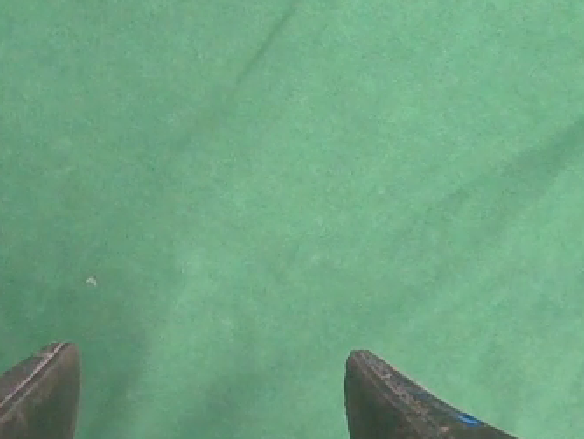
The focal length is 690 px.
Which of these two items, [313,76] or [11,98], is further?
[313,76]

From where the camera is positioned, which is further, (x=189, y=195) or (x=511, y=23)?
(x=511, y=23)

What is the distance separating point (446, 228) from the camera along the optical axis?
0.250 m

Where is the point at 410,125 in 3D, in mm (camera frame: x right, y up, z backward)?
(39, 31, -241)

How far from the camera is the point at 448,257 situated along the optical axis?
251 mm

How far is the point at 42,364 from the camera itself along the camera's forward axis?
12.2 centimetres

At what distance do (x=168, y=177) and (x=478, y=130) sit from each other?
11.1cm

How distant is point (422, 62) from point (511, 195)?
0.059 metres

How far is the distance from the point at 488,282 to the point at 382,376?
147 mm

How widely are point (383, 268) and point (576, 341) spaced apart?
90 mm

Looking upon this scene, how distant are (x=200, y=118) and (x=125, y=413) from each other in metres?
0.097

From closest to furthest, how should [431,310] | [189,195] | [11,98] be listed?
[11,98]
[189,195]
[431,310]

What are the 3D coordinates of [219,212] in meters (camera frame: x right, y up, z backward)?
(-0.023, 0.002, -0.220)

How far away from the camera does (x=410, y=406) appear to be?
0.107 meters

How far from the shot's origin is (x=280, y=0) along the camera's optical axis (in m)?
0.220

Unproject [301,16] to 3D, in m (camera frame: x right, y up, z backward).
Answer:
(0.002, 0.063, -0.223)

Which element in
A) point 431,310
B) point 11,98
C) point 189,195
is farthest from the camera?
point 431,310

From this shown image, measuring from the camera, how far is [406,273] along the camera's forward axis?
0.807 feet

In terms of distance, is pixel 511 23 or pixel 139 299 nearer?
pixel 139 299

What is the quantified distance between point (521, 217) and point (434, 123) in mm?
50

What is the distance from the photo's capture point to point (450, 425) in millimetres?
99

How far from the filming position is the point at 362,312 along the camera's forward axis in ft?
0.791

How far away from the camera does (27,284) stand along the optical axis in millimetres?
201
